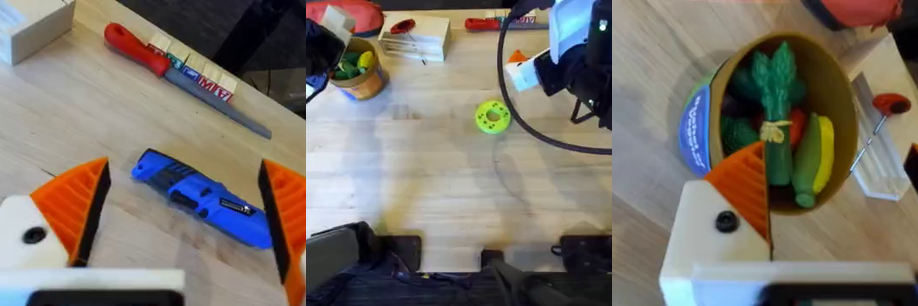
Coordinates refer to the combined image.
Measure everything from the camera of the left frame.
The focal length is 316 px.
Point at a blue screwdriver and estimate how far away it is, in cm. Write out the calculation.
Location: (204, 200)
Endpoints: (197, 216), (216, 181)
Size in the image = √((216 − 197)² + (216 − 181)²) = 40 px
Physical size ≈ 4.9 cm
Depth = focal length × physical size ÷ size in the image = 316 × 4.9 ÷ 40 = 38.7 cm
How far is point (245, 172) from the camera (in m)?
0.469
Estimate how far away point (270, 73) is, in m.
1.943
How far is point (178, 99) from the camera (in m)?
0.479
